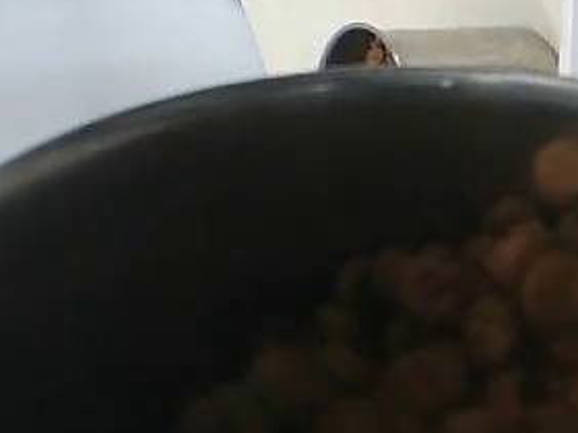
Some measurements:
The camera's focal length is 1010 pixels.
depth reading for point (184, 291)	11.8 cm
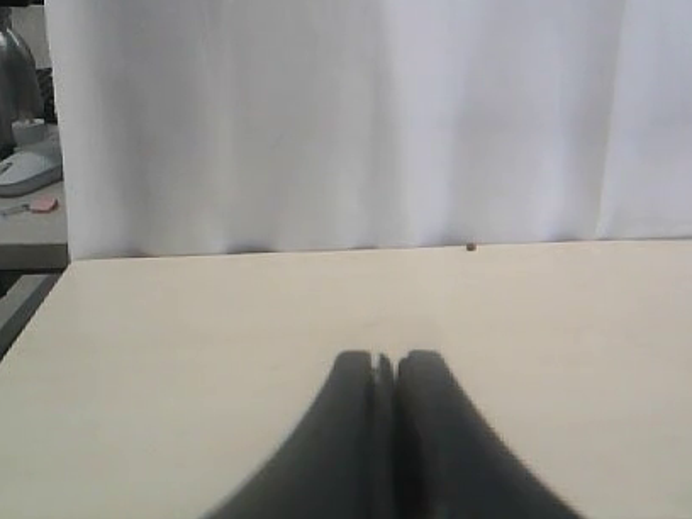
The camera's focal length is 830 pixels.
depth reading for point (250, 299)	61.5 cm
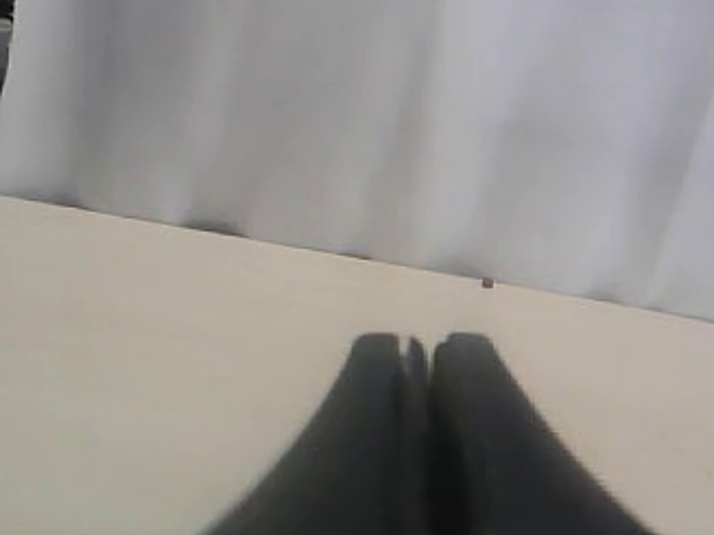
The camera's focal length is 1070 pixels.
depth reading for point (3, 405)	50.5 cm
